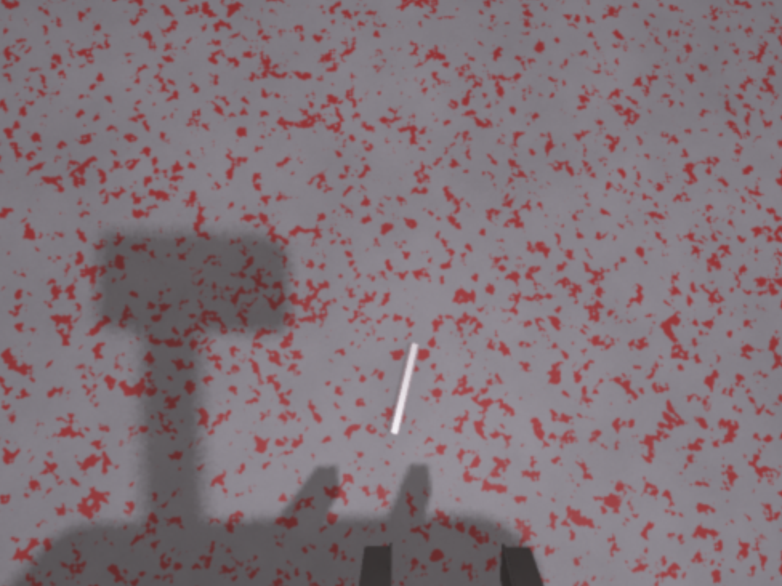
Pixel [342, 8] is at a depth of 275 millimeters.
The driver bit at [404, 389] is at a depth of 237 millimeters.
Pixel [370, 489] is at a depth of 231 millimeters.
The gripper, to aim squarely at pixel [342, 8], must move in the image up.
